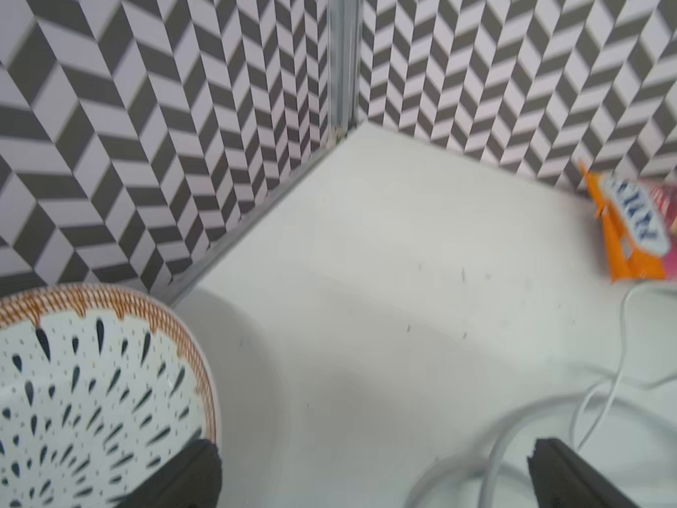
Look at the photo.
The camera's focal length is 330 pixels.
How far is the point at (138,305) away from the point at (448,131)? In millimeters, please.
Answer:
I'd say 405 millimeters.
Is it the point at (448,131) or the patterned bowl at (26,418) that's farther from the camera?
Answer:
The more distant is the point at (448,131).
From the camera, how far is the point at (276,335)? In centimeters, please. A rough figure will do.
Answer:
The depth is 27 centimeters.
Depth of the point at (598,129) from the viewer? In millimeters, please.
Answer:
356 millimeters or so.
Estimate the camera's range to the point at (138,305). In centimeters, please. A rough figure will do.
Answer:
22 centimeters, roughly.
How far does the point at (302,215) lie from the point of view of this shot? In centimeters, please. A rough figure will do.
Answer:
36 centimeters or so.
